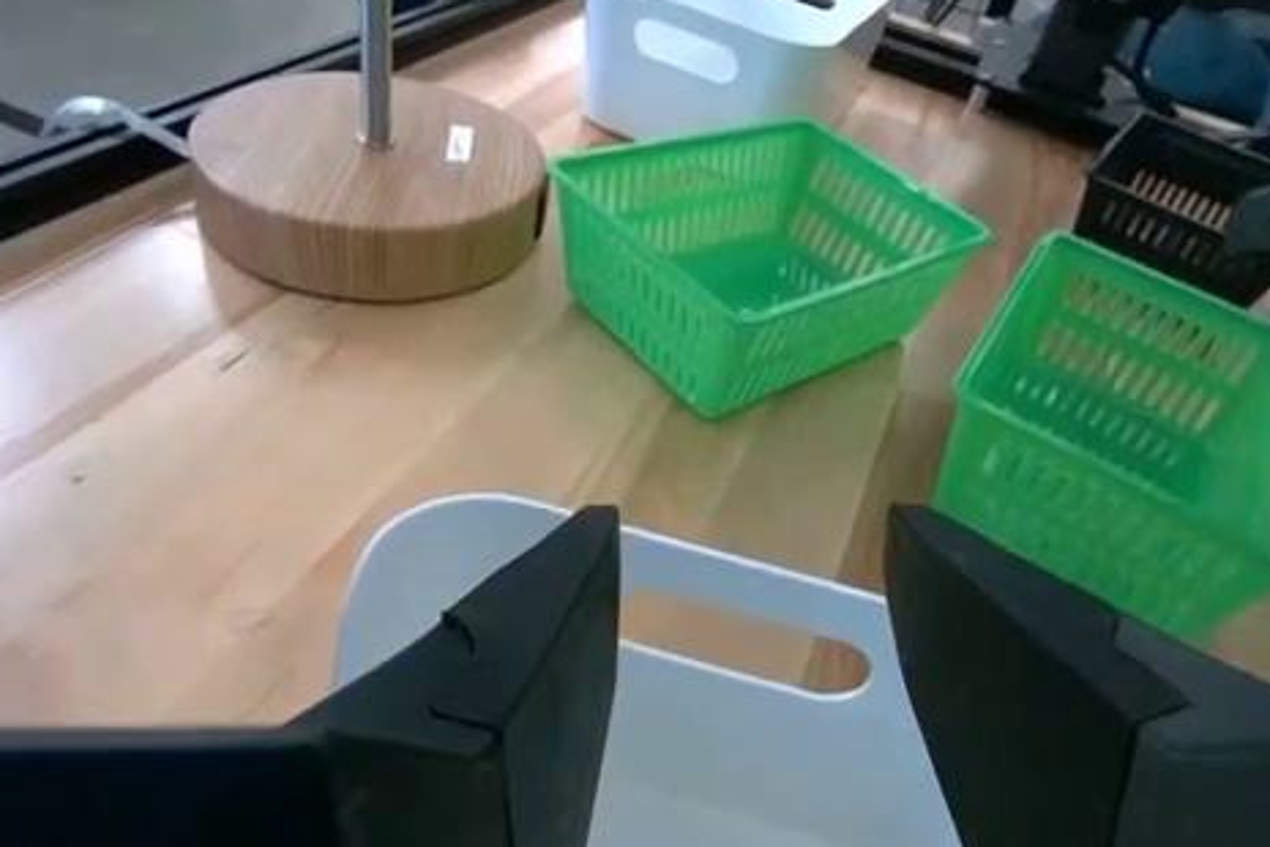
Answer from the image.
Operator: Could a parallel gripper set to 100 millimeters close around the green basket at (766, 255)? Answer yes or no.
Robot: no
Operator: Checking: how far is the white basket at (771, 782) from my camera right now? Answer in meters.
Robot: 0.21 meters
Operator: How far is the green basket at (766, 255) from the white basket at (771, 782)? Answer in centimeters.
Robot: 28 centimeters
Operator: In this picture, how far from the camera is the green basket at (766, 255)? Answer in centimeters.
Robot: 43 centimeters
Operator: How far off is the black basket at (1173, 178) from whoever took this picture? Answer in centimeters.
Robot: 55 centimeters
